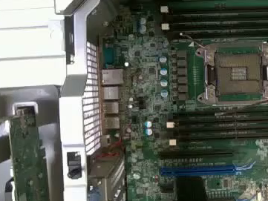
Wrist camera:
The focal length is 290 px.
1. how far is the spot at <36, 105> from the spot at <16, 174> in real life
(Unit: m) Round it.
roughly 0.08 m
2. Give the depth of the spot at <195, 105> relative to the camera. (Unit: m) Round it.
roughly 0.35 m
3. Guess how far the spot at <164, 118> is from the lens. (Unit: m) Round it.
roughly 0.36 m
